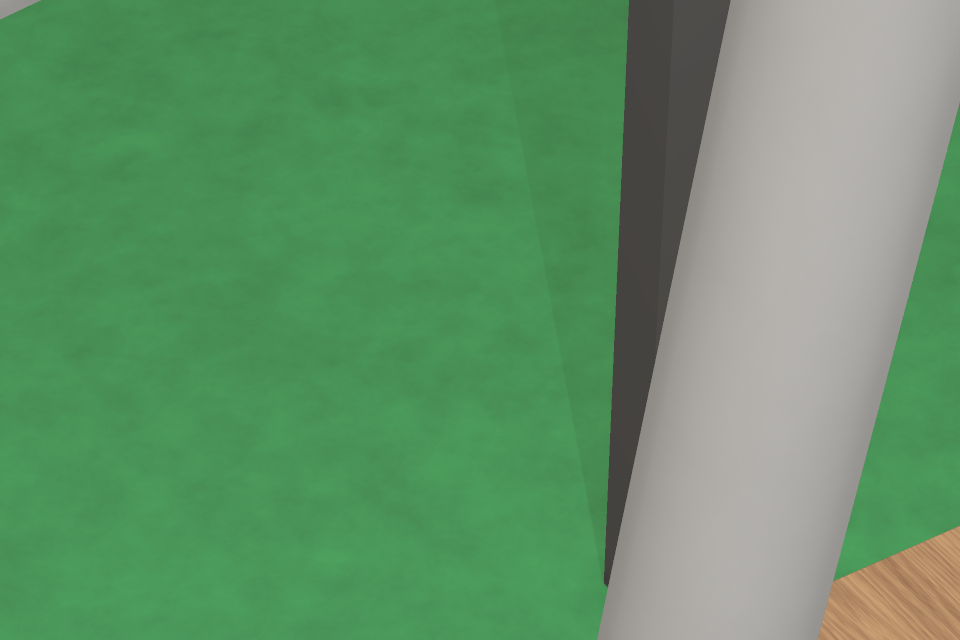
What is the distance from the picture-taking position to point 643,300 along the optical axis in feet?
8.850

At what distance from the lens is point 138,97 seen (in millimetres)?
3500

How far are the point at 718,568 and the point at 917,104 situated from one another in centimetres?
20.3

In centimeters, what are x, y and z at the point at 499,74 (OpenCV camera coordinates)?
(2.0, -25.5, 353.8)

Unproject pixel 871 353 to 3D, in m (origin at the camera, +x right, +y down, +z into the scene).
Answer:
(0.132, 0.011, 1.148)

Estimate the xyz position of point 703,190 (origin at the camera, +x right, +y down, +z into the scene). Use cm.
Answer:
(7.4, -4.3, 113.1)

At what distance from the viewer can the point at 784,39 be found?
106.9 cm

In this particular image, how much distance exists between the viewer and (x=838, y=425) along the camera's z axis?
1.163m

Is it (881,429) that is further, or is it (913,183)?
(881,429)

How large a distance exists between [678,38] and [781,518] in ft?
4.505

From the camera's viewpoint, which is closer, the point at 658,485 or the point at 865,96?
the point at 865,96

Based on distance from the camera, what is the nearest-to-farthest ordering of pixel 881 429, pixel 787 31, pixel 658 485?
pixel 787 31 < pixel 658 485 < pixel 881 429

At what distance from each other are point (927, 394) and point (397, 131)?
0.643 meters

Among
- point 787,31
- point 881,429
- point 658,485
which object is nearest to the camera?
point 787,31

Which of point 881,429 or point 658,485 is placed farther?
point 881,429

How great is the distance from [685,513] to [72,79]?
2.405 m

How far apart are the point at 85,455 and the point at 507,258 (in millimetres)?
481

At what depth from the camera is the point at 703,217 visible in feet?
3.713

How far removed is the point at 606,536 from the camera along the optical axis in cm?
289.6

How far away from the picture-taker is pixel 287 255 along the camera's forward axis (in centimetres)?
329.4

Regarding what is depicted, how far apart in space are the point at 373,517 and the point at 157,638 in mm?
236

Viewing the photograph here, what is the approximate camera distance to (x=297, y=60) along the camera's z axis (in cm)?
355.5

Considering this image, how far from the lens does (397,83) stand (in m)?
3.524
